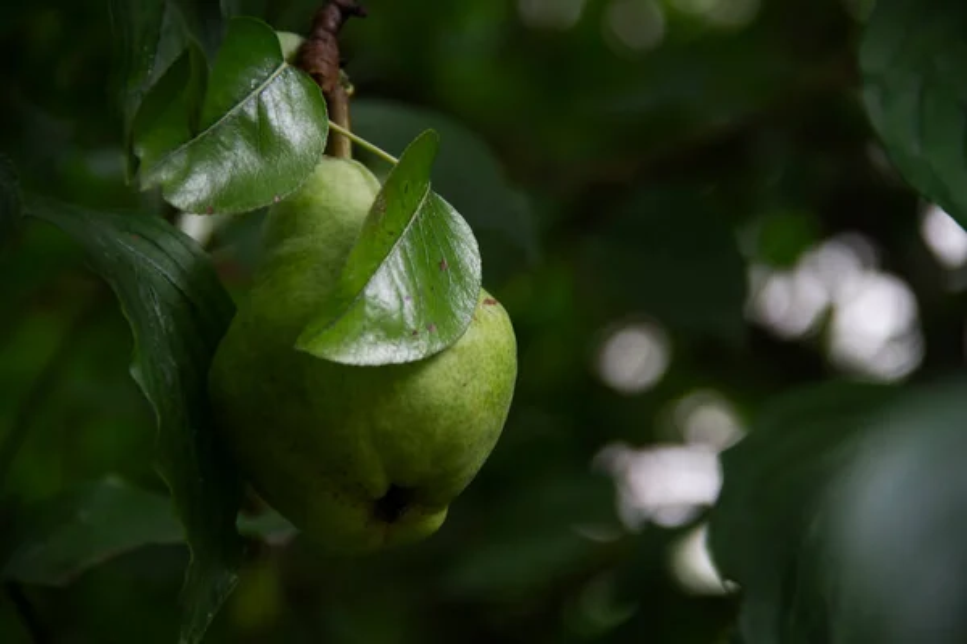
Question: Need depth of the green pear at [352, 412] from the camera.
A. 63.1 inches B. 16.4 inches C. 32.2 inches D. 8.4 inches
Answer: B

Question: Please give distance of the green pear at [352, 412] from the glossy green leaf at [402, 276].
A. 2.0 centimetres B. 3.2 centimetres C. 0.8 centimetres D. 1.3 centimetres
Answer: B

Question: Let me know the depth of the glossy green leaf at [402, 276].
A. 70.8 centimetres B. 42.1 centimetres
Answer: B

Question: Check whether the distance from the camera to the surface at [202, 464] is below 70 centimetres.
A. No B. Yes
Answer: B

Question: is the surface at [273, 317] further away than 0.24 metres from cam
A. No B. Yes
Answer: B

